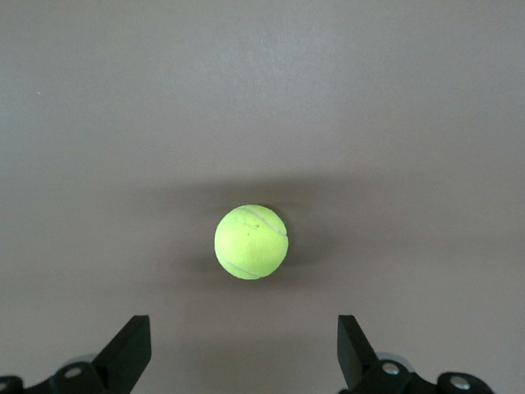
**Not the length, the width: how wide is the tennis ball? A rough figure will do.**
64mm

